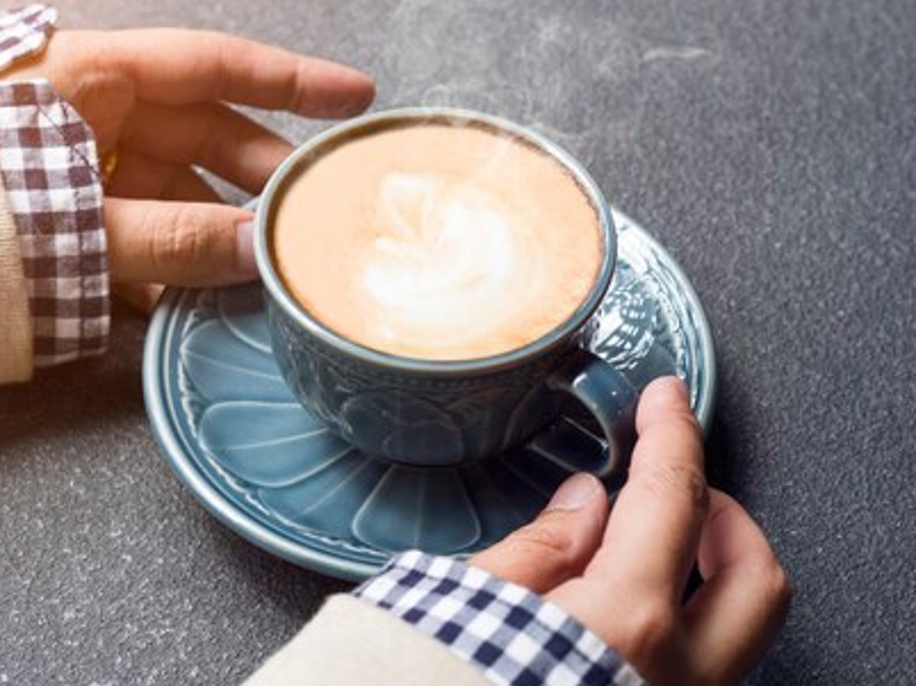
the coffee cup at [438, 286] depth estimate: 59.0 centimeters
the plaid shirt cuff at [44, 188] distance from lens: 59.6 centimeters
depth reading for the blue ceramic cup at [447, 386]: 55.4 centimeters
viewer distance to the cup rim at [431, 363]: 54.8 centimeters
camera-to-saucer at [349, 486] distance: 59.0 centimeters
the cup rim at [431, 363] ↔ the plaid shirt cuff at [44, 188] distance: 12.6 centimeters
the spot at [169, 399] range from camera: 59.4 centimeters
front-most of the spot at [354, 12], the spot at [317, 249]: the spot at [317, 249]
